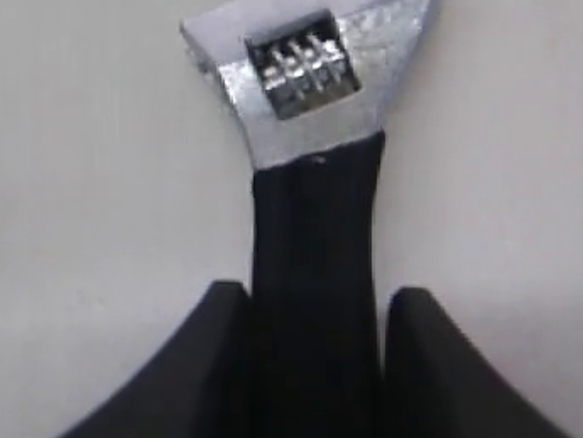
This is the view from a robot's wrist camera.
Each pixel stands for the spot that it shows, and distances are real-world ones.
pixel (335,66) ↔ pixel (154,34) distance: 4.4 cm.
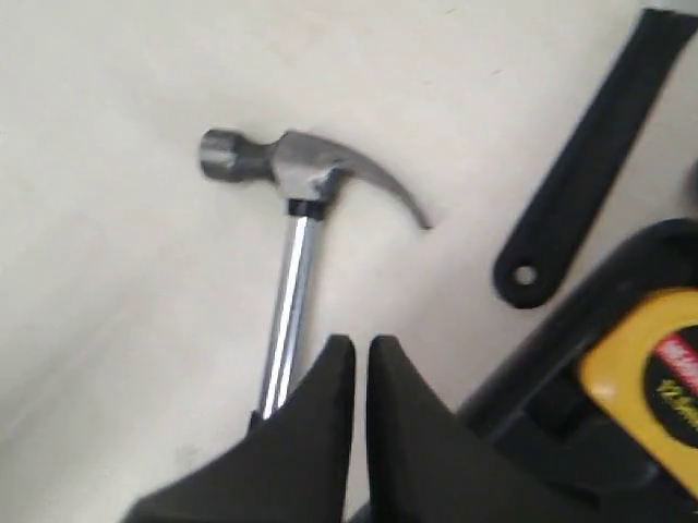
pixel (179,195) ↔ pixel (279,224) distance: 4.7 cm.
